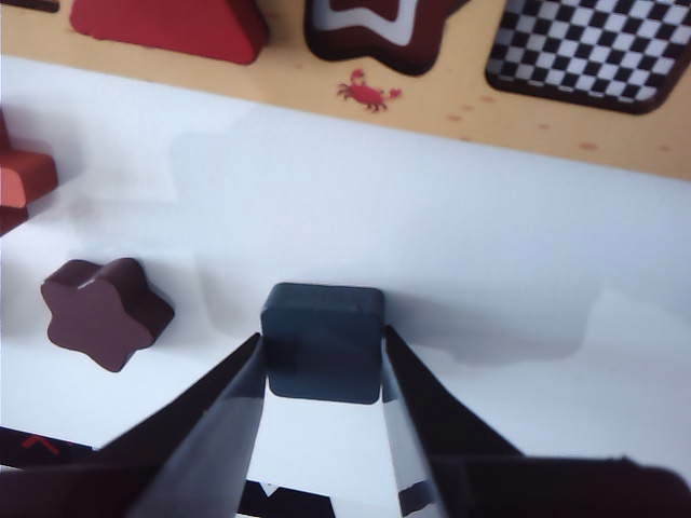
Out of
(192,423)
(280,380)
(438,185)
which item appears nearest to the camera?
(192,423)

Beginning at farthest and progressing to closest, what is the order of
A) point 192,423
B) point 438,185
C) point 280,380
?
point 280,380 > point 438,185 > point 192,423

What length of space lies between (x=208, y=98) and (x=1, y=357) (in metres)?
0.127

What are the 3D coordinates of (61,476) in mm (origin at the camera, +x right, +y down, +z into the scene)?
(-37, 27, 62)

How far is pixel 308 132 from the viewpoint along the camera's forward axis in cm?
11.2

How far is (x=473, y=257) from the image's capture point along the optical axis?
4.90 inches

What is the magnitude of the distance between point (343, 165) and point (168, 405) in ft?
0.211

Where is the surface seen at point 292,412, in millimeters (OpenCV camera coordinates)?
(-20, 51, 164)

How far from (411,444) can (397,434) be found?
1.8 centimetres

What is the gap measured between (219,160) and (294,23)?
0.134ft

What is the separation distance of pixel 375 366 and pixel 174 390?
2.98 inches

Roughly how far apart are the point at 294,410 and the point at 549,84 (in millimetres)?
122

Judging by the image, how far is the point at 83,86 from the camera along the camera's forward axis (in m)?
0.115

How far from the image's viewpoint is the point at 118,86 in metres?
0.114

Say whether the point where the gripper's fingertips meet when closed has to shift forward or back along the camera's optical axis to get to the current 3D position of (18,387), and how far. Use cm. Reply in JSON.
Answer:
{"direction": "forward", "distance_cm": 4.0}

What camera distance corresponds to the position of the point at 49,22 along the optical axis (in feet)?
0.333

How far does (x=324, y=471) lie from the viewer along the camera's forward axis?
0.176 m

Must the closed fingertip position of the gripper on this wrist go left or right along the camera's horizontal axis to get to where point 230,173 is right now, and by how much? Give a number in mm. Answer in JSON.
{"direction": "left", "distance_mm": 22}

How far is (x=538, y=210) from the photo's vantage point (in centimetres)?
11.5

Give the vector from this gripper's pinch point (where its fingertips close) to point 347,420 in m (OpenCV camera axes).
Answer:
(0.007, 0.029, 0.025)

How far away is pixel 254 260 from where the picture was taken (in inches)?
5.33

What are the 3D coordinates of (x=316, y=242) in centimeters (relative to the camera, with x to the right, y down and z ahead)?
(-0.9, -0.4, 12.9)

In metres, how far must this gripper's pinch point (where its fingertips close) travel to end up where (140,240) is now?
0.058

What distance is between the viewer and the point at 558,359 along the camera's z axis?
0.138m

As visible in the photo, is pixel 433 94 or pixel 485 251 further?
pixel 485 251

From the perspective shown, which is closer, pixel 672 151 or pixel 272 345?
pixel 672 151
